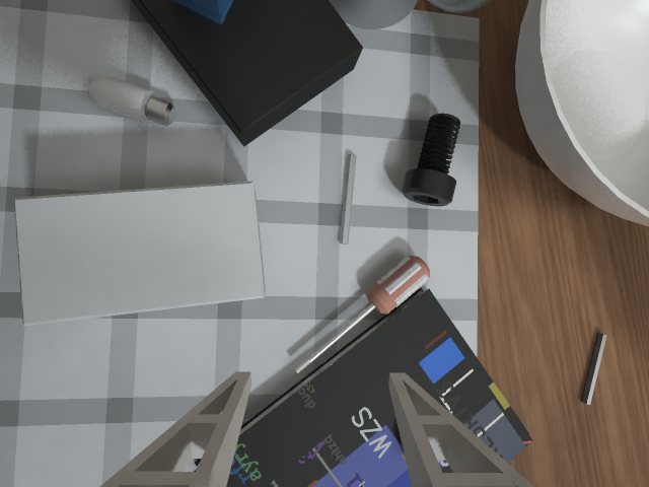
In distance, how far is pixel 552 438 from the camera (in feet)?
0.82

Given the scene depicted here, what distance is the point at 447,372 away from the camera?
8.93 inches

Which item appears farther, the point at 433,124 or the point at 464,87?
the point at 464,87

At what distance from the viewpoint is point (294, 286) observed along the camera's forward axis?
0.751ft

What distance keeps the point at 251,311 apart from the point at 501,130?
0.21 metres

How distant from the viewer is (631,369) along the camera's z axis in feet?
0.86

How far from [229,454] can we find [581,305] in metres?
0.27

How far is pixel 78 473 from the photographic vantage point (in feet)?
0.68

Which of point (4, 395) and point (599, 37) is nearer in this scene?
point (4, 395)

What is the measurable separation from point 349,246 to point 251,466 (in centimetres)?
13.8

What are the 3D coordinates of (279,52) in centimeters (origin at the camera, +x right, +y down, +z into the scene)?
(-2.5, -10.7, 20.7)

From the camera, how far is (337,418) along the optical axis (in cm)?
21.5

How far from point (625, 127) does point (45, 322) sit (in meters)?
0.37

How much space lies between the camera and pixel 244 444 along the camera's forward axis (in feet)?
0.68

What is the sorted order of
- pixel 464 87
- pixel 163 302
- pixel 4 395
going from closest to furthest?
pixel 163 302 → pixel 4 395 → pixel 464 87

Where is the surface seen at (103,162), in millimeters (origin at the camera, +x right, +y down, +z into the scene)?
(-129, -47, 216)

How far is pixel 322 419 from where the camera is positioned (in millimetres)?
214
